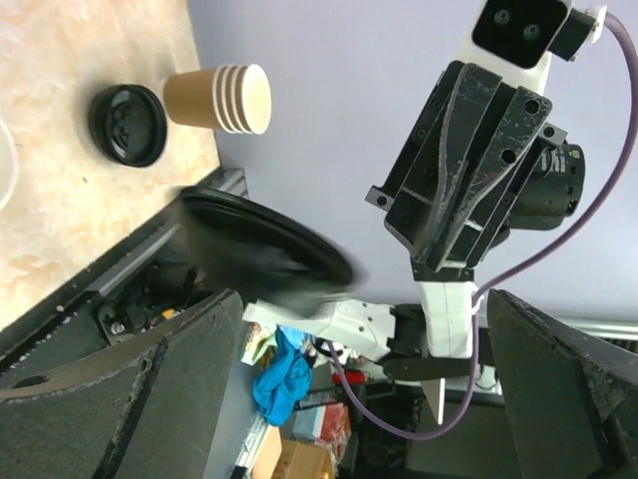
Measured from the camera, the surface at (412,58) is 0.664 m away.
Behind the surface at (107,123), at a greater camera distance, sits the surface at (231,53), by 0.258 m.
Seen from the camera, the surface at (57,122) lies at a depth of 0.454 m.
The range from the camera to the surface at (416,332) is 0.564 m.
The distance between the camera and the surface at (452,71) comes out to 0.238 m.
The direct distance between the surface at (412,58) and the surface at (416,332) works out to 0.421 m.
